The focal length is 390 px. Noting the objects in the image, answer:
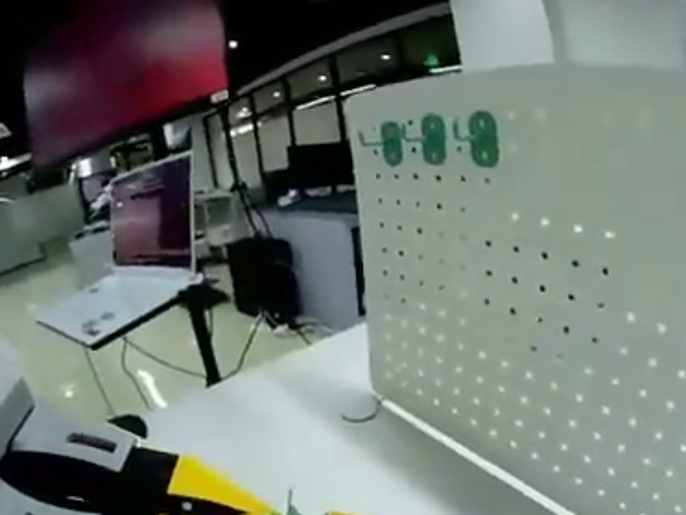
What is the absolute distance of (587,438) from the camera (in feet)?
0.820

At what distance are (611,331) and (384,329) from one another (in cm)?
26.2

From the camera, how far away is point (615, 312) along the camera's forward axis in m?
0.226

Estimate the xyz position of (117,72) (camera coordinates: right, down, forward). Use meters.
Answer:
(-0.384, -0.358, 0.564)

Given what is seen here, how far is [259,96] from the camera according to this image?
17.272 feet

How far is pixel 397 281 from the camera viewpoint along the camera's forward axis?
0.409 meters

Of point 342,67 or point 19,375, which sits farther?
point 342,67

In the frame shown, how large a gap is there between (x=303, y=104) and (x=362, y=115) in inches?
190.95

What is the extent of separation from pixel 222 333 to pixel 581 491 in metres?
2.686

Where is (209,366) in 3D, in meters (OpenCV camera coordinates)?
(-0.319, 0.256, 0.866)

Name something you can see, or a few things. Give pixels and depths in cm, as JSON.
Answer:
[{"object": "monitor", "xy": [150, 211], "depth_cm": 74.6}, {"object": "pegboard", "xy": [620, 342], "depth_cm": 22.4}]

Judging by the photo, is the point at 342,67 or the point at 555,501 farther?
the point at 342,67

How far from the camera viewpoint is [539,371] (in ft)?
0.939

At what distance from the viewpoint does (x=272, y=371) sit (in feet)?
1.883

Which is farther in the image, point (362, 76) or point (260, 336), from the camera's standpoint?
point (362, 76)

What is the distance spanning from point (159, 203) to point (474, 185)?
0.638m

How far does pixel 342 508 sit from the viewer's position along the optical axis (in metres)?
0.314

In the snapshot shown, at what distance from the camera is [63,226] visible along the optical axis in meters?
4.621
